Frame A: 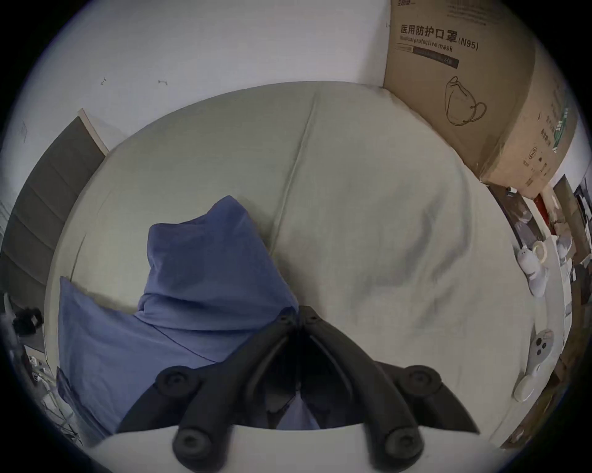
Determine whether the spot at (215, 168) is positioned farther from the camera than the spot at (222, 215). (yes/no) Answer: Yes.
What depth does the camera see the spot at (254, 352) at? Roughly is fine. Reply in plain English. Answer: From the viewpoint of this photo, the spot at (254, 352) is 0.06 metres away.
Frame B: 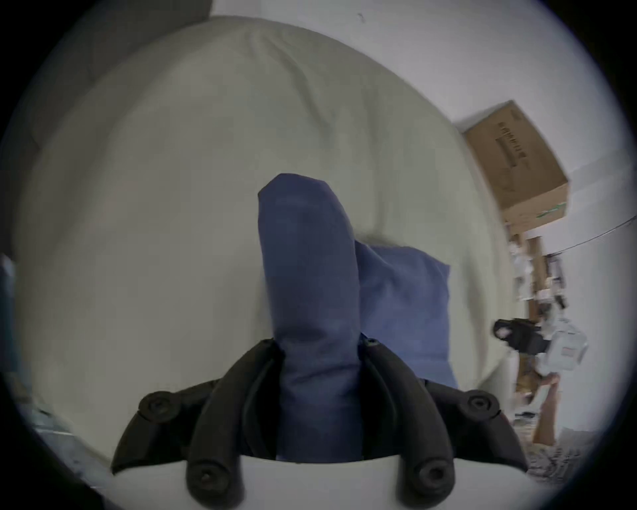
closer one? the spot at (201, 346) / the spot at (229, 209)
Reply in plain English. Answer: Of the spot at (201, 346) and the spot at (229, 209), the lower depth value goes to the spot at (201, 346).
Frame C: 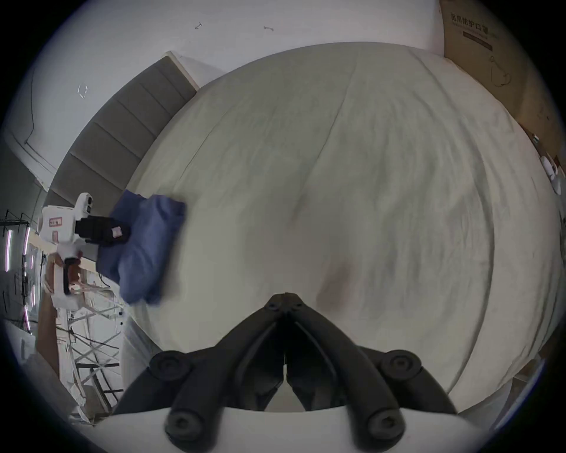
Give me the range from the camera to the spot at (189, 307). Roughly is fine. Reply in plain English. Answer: Along the camera's viewing axis, the spot at (189, 307) is 0.17 metres out.
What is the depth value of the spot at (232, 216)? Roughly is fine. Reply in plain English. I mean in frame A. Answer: Judging by eye, the spot at (232, 216) is 0.17 metres from the camera.
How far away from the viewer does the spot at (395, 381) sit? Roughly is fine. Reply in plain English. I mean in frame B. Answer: The spot at (395, 381) sits 0.06 metres from the camera.
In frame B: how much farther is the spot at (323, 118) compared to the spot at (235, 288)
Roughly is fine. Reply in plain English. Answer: Subtracting the depth of the spot at (235, 288) from that of the spot at (323, 118) gives 0.08 metres.
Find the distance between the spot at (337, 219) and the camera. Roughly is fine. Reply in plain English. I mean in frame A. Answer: Along the camera's viewing axis, the spot at (337, 219) is 0.18 metres out.
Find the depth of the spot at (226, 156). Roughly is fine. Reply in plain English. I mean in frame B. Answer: From the lens, the spot at (226, 156) is about 0.14 metres away.
